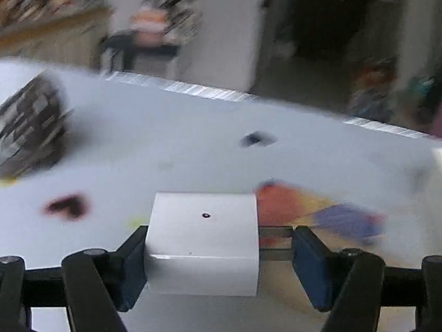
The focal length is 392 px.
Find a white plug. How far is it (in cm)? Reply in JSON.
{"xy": [203, 246], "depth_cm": 12.9}
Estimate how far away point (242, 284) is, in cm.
12.8
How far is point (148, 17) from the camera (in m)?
1.868
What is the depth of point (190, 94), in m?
0.464
